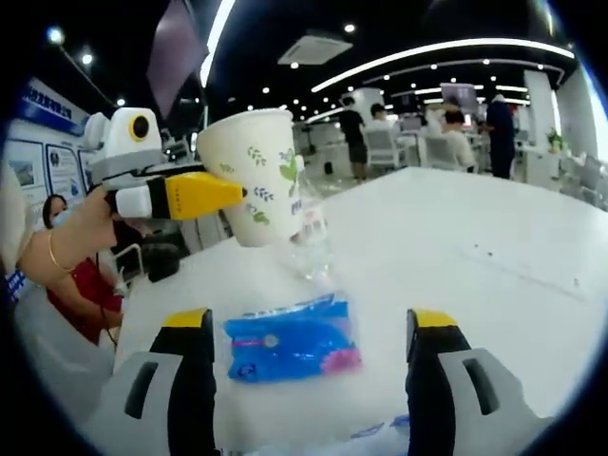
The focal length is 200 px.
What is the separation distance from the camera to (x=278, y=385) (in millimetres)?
146

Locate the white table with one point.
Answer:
(494, 237)

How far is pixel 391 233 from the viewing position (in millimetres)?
365

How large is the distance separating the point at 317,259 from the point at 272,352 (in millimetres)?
149

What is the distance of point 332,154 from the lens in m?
4.756

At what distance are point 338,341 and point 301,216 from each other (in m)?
0.118

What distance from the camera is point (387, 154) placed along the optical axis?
2446 mm

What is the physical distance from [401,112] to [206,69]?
3.278 metres

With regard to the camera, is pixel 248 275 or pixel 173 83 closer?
pixel 248 275

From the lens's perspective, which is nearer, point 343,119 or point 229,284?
point 229,284

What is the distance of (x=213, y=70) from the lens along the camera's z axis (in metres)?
2.437

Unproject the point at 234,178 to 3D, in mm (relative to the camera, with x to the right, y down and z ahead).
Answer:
(-43, -27, 110)

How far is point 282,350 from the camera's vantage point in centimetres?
16.7

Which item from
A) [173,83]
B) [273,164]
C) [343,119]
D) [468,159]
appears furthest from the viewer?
[343,119]

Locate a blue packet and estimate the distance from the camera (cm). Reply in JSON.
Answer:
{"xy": [292, 339], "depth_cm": 17.3}

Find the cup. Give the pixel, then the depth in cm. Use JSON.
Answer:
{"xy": [255, 177], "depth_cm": 11.1}

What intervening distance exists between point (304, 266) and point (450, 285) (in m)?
0.210

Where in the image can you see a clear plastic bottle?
(309, 242)

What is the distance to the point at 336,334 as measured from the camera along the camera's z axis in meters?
0.165

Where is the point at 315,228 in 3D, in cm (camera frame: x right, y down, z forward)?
(1.0, 0.5, 26.2)

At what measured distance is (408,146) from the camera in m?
2.881
